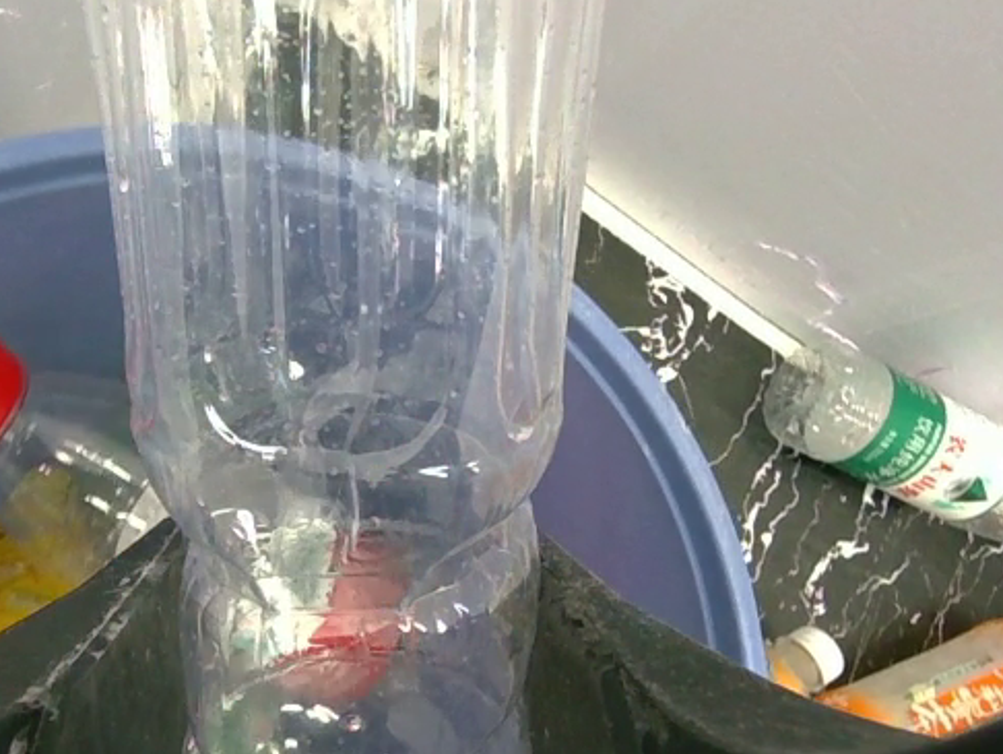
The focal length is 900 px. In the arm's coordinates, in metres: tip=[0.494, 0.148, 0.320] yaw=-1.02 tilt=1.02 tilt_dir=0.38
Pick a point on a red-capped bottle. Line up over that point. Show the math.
Red-capped bottle: at (7, 441)
Going straight down, the gripper lands at: (358, 540)
Offset right in the image ≈ -0.066 m
Offset up in the image ≈ 0.023 m
Image right, in the arm's axes = (cos(yaw), sin(yaw)) = (cos(-1.02), sin(-1.02)) = (0.523, -0.852)
Image up, in the arm's axes = (-sin(yaw), cos(yaw)) = (0.852, 0.523)
Move = offset right × image right + offset up × image up = -0.066 × (0.523, -0.852) + 0.023 × (0.852, 0.523) = (-0.015, 0.068) m
Goal = tip + move = (0.494, 0.148) + (-0.015, 0.068) = (0.479, 0.216) m
Length of the move = √((-0.015)² + 0.068²) = 0.070 m
Lined up already (within 0.02 m)? 0.070 ≥ 0.02, so no
